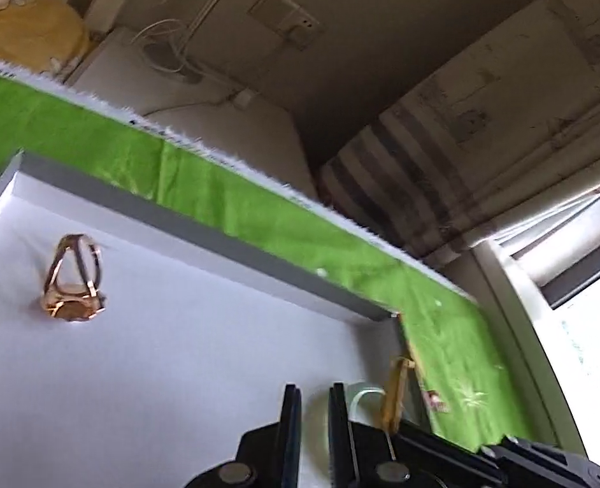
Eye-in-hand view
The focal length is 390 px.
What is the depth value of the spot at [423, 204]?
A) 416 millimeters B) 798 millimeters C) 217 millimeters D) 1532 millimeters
B
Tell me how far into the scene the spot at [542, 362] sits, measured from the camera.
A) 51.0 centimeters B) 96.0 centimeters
A
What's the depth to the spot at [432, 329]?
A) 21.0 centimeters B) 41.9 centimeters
B
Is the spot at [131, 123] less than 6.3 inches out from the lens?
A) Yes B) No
B
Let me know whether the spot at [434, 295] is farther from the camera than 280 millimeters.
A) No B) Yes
B
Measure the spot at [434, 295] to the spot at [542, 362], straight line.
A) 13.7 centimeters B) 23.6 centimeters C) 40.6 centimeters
B
